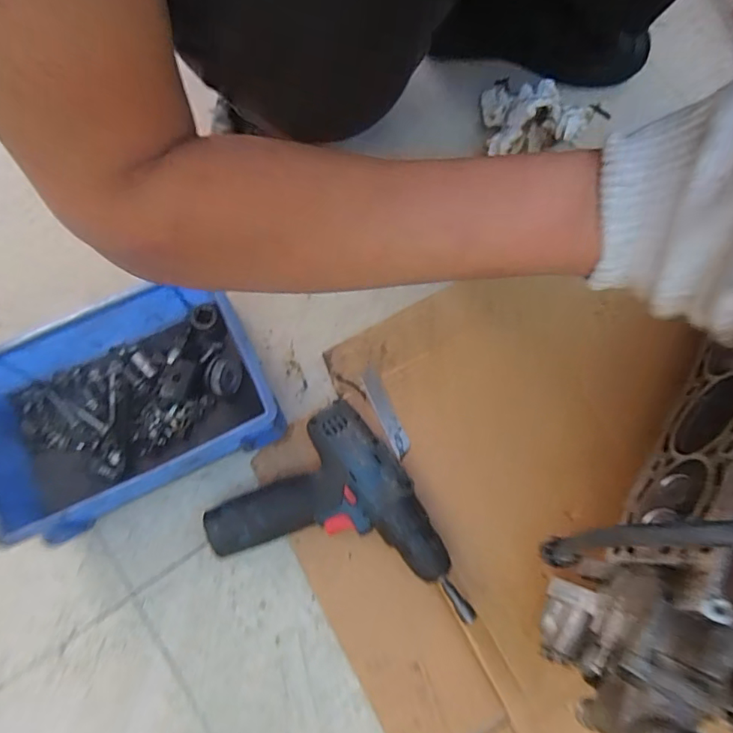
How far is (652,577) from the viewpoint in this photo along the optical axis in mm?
358

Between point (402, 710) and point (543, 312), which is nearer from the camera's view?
point (402, 710)

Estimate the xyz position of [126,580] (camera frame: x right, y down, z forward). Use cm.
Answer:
(-22.8, 20.3, 48.6)

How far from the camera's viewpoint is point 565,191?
0.245 metres

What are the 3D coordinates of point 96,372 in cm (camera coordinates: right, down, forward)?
(-27.0, 0.7, 51.7)

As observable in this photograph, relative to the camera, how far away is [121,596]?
1.588 ft

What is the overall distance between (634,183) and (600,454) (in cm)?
37.2

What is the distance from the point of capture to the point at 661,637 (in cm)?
31.8

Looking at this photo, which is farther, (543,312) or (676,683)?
(543,312)

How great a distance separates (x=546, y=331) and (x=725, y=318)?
355mm

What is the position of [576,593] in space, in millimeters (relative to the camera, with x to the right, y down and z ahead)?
(170, 183, 424)

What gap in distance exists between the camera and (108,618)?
0.479m

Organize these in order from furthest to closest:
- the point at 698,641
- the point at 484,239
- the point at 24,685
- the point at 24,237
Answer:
1. the point at 24,237
2. the point at 24,685
3. the point at 698,641
4. the point at 484,239

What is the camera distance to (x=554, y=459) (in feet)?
1.758

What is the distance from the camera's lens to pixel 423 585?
489 millimetres

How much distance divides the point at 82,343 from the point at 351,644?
381mm

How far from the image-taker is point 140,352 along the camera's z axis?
20.54 inches

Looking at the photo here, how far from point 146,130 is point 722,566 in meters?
0.366

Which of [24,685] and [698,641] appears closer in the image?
[698,641]

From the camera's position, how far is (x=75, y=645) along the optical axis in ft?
1.549

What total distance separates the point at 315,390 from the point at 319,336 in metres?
0.059

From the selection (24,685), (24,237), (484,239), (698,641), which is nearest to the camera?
(484,239)
